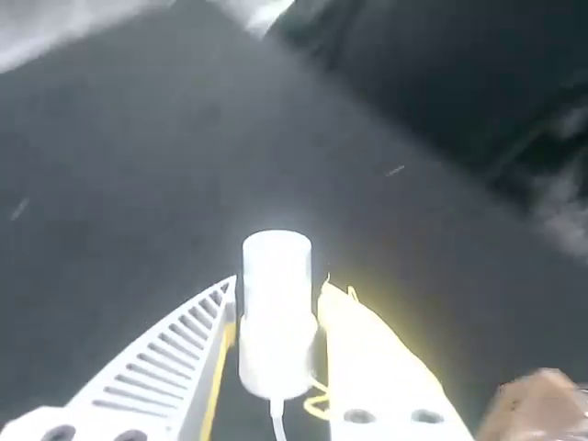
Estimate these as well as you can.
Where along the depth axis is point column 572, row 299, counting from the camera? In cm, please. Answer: Roughly 41.3 centimetres.
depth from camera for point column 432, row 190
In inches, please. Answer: The depth is 18.0 inches.
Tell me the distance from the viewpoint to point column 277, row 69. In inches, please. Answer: It's 20.5 inches away.
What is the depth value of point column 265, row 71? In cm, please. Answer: Approximately 51.4 centimetres.
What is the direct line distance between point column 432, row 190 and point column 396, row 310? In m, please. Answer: It's about 0.155 metres.
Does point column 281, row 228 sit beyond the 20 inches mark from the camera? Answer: no
